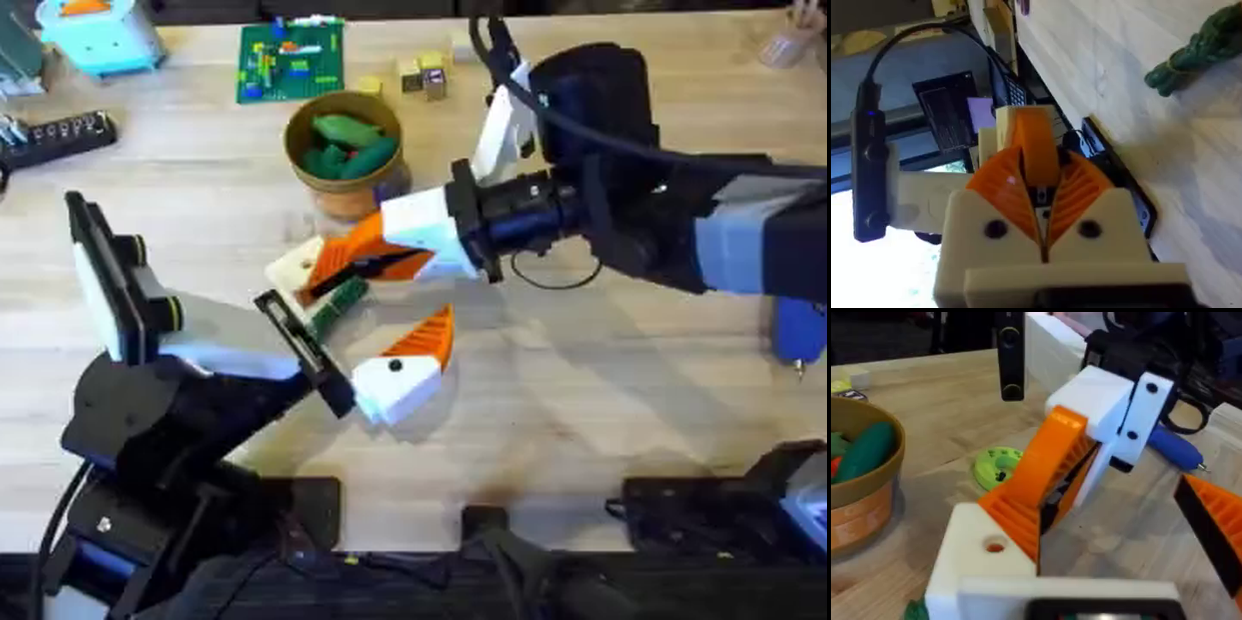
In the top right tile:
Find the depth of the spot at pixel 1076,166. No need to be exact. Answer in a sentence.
The distance between the lens and the spot at pixel 1076,166 is 7 in.
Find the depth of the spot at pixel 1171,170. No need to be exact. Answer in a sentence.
The distance between the lens and the spot at pixel 1171,170 is 14 in.
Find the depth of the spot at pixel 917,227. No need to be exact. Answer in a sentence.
The distance between the lens and the spot at pixel 917,227 is 12 in.
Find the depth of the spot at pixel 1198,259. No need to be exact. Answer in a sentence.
The distance between the lens and the spot at pixel 1198,259 is 13 in.
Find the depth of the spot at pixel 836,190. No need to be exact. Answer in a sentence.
The distance between the lens and the spot at pixel 836,190 is 106 in.
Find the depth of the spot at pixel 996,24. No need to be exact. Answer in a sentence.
The distance between the lens and the spot at pixel 996,24 is 49 in.
